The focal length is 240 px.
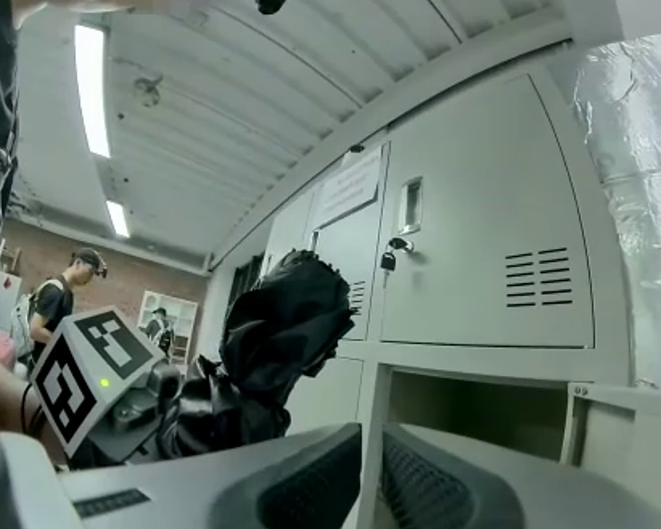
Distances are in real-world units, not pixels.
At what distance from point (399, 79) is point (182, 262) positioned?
4.336 m

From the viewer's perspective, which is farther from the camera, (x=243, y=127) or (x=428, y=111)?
(x=243, y=127)

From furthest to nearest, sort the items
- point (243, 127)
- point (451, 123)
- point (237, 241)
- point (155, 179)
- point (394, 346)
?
1. point (237, 241)
2. point (155, 179)
3. point (243, 127)
4. point (451, 123)
5. point (394, 346)

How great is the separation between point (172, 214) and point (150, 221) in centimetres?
63.7

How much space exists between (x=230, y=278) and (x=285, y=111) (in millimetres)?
3295

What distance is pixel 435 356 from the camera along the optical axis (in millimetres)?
258

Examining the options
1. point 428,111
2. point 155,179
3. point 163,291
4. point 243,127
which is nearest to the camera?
point 428,111

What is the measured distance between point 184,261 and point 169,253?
29.3 centimetres

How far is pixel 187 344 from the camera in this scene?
13.003ft

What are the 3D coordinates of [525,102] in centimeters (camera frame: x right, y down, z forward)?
(27.0, -25.2, 26.2)

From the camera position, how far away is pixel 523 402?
0.395 metres

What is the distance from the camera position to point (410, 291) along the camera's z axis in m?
0.323

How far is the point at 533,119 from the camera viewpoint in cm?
24.6

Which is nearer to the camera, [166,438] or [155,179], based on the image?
[166,438]

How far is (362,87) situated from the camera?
1421 mm

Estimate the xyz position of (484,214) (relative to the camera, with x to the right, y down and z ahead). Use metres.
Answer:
(0.191, -0.068, 0.269)

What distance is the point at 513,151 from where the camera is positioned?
259mm

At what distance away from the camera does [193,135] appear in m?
1.951

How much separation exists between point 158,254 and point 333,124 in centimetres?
378.4

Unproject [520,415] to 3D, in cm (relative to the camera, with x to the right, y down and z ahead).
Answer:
(43.5, 34.2, 39.0)

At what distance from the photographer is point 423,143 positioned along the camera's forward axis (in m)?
0.409

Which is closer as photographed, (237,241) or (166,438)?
(166,438)

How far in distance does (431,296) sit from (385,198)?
0.224 m
